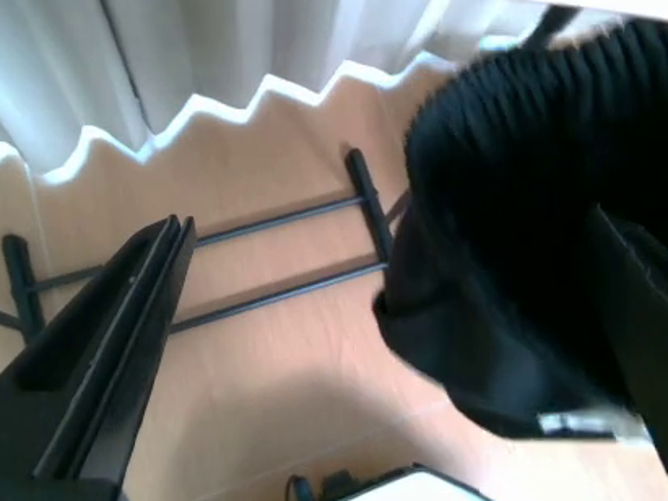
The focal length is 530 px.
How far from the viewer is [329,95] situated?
136.1cm

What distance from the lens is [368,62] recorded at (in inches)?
49.67

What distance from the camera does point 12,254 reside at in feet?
3.61

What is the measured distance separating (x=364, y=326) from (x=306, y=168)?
41.1cm

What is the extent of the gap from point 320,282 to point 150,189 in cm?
44.2

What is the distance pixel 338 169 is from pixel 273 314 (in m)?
0.40

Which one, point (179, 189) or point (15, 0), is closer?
point (15, 0)

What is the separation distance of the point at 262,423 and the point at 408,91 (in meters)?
0.91

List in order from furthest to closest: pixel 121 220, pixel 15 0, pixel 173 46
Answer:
pixel 121 220, pixel 173 46, pixel 15 0

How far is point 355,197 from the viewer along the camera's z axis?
50.45 inches

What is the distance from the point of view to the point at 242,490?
105.9 cm

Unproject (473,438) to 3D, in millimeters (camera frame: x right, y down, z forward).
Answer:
(312, 418, 1163)

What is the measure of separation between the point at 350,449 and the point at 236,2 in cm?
89.3

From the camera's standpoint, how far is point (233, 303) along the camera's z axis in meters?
1.17

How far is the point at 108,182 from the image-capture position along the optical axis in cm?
119.8

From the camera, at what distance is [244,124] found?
1299 millimetres

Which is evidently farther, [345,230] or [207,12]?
[345,230]

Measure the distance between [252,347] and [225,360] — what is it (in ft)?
0.21

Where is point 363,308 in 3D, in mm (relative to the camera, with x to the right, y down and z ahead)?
(69, 133, 1209)

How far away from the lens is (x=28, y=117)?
1031 millimetres

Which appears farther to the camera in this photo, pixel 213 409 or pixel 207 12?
pixel 213 409

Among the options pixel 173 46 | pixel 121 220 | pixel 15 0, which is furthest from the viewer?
pixel 121 220

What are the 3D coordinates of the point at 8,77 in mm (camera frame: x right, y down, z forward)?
(-560, -299, 922)
